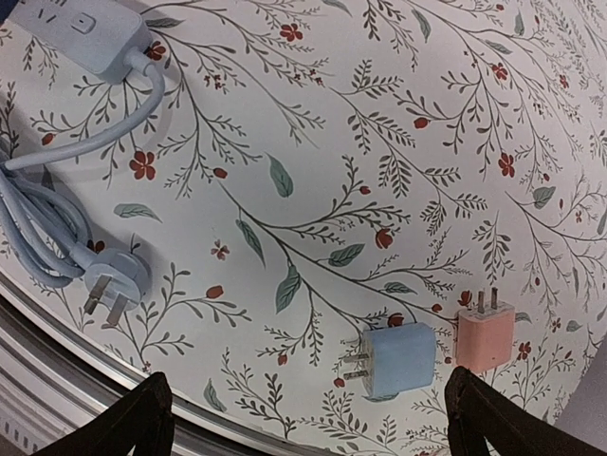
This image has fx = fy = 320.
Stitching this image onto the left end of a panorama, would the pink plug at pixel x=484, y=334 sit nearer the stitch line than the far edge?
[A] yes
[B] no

[A] yes

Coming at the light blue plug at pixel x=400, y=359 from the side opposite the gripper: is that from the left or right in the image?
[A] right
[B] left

[A] right

